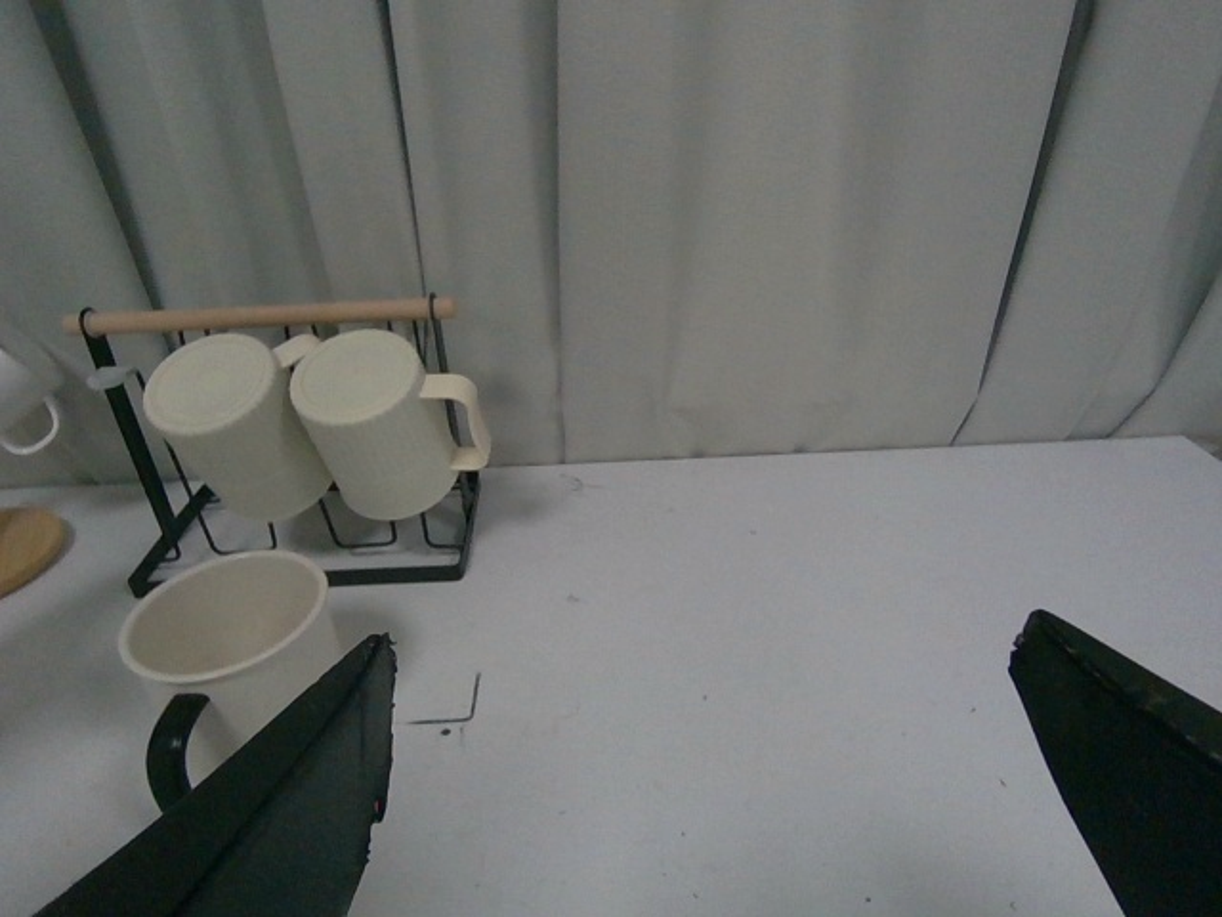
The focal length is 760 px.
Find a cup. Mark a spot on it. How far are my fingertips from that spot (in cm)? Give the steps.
Where the fingertips would meet: at (671, 638), depth ≈ 10.0 cm
Cup: at (367, 402), depth ≈ 42.6 cm
Forward = object depth - fingertip depth = 42.6 - 10.0 = 32.6 cm
Right of the fingertips ≈ -14.5 cm
Down from the fingertips ≈ -5.9 cm
Straight-line distance = sqrt(forward^2 + right^2 + down^2) = sqrt(32.6^2 + (-14.5)^2 + (-5.9)^2) = 36.2 cm
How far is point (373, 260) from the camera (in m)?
0.530
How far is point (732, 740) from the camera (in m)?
0.406
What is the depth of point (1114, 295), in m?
0.566
